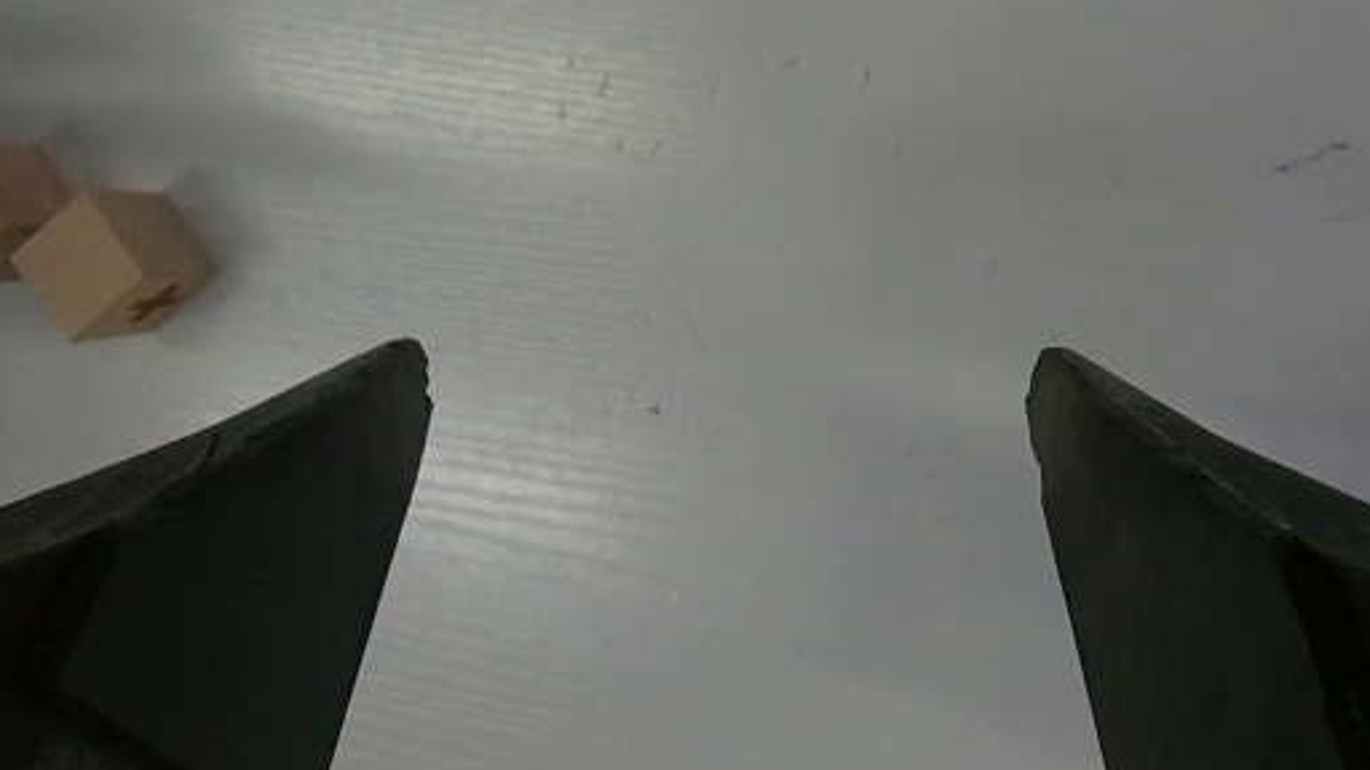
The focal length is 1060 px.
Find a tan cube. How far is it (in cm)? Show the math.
Pixel: (113, 263)
Opposite edges: (71, 205), (160, 325)
Span in the image = sqrt((160 - 71)**2 + (325 - 205)**2) = 149 px
Real span ~ 4.1 cm
Depth = focal length * real span / span in the image = 1060 * 4.1 / 149 = 29.2 cm
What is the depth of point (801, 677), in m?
0.278
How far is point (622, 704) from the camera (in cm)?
28.4
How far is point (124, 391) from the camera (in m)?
0.304
